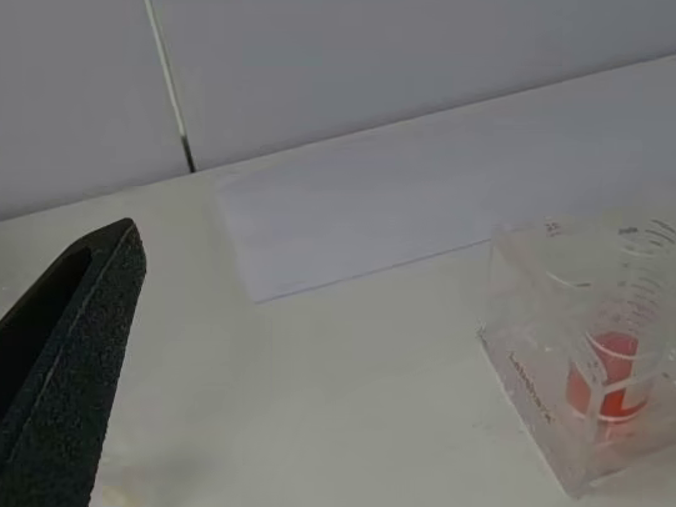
Which is more close to camera, the spot at column 301, row 261 or the spot at column 357, row 140?
Answer:
spot at column 301, row 261
Estimate, in the real 3D scene, the distance from the spot at column 244, row 23 to the spot at column 616, row 13. Report lengths in cm. Just the number.
Answer:
23.6
How much is the distance from the spot at column 357, row 140 to the spot at column 301, row 261 (cm)? Just the number.
Answer:
10.2
Which is the more distant of the spot at column 616, row 13 and the spot at column 244, row 23?
Answer:
spot at column 616, row 13
What is the direct line distance between the spot at column 218, row 93 and the spot at column 146, row 187 (cm)? Just the number.
Answer:
6.9
i need the depth for the spot at column 218, row 93
Report lengths in cm. Just the number.
Answer:
45.2
